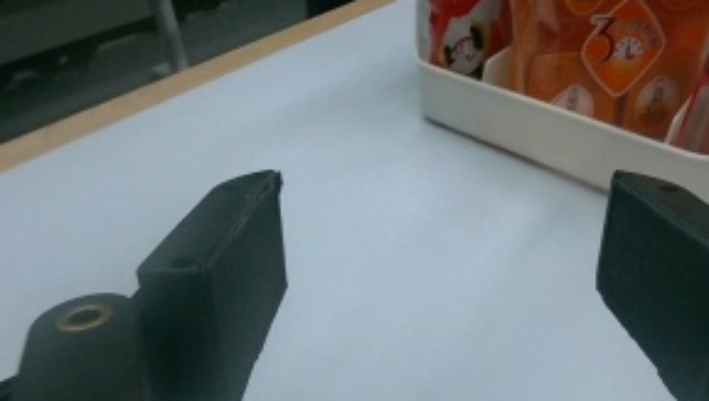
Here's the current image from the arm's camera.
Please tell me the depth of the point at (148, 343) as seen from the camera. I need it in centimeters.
Around 7 centimeters.
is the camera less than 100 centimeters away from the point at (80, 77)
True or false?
False.
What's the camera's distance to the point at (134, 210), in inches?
14 inches, roughly.
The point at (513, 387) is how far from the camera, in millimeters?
Maybe 228 millimeters.
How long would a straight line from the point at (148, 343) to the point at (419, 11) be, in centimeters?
About 35 centimeters apart.
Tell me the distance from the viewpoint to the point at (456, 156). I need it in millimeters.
Its depth is about 376 millimeters.
